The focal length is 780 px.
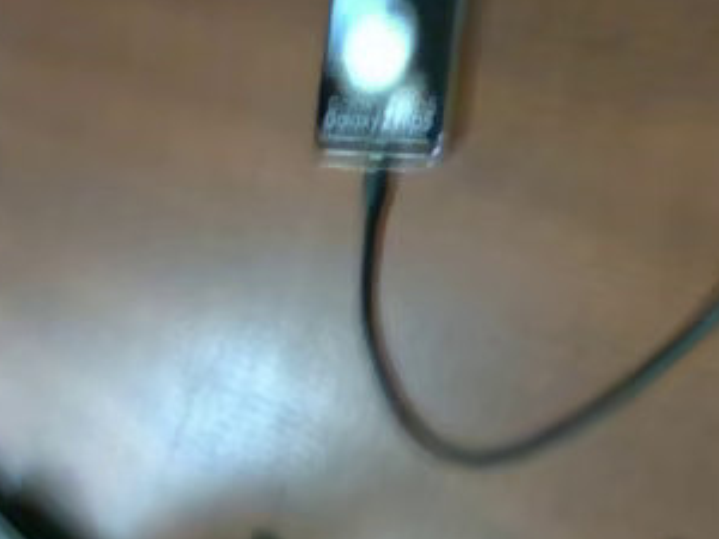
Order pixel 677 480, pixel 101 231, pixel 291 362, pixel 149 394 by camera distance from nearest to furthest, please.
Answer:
pixel 677 480 → pixel 291 362 → pixel 149 394 → pixel 101 231

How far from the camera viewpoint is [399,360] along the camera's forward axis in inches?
13.04

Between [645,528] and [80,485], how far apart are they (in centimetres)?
34.4

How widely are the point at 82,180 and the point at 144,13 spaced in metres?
0.11

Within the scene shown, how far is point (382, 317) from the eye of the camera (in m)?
0.34

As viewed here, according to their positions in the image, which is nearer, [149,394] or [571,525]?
[571,525]

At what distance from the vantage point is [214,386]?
15.99 inches

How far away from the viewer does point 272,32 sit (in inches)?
15.46

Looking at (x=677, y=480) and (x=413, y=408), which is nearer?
(x=677, y=480)

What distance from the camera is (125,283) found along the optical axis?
0.46 metres

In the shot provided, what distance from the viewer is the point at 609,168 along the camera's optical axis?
27.3 cm

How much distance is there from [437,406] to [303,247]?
10.2cm

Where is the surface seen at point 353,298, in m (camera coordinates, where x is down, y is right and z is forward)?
(0.013, -0.001, 0.349)

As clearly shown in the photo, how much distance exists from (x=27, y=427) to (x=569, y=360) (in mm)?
376

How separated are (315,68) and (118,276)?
0.579ft

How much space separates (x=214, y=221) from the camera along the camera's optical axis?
0.41 metres

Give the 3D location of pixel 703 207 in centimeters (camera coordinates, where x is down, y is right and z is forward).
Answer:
(-2.1, 11.6, 25.0)

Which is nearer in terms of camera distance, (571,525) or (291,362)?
(571,525)

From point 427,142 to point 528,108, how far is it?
0.04m

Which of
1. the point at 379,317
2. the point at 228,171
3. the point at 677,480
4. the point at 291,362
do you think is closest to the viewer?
the point at 677,480

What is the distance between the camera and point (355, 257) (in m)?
0.35

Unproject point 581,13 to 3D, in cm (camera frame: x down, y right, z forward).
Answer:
(-9.6, 8.3, 28.4)

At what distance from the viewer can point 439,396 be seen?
31.7 centimetres
